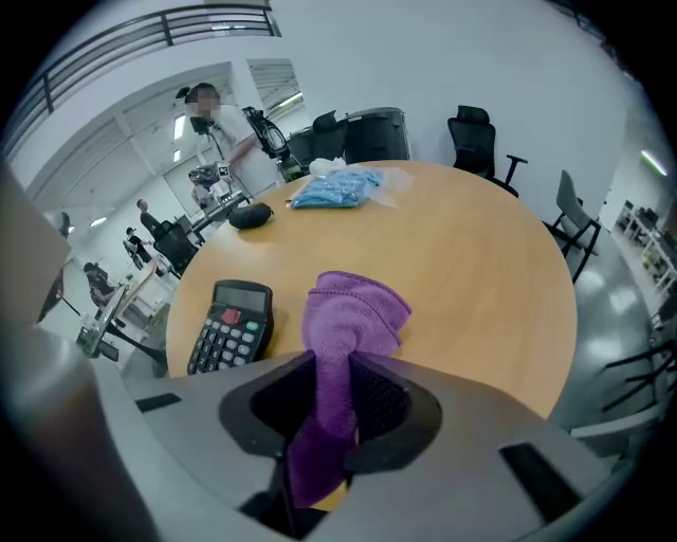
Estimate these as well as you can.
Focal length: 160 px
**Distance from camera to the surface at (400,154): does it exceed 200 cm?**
No.

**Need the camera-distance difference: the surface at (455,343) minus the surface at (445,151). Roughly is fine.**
Around -115 cm.

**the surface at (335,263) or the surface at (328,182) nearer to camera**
The surface at (335,263).

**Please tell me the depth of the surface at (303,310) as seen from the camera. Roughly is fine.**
Around 20 cm.

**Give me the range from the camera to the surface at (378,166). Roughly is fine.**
Around 57 cm.

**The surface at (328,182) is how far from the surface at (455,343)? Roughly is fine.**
Around 44 cm.

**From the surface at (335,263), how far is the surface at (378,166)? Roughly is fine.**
Around 57 cm.

